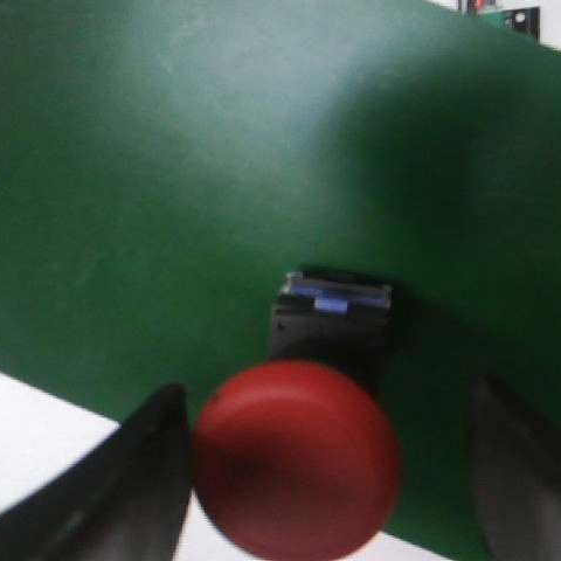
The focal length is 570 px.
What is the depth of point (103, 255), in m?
0.178
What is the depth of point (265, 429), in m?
0.105
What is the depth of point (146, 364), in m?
0.184
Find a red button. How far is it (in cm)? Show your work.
Position in the image: (296, 461)
Edges: (192, 461), (399, 461)
Apparent size = 399 − 192 = 207 px
Actual size ≈ 3.8 cm
Distance = focal length × actual size / apparent size = 570 × 3.8 / 207 = 10.5 cm
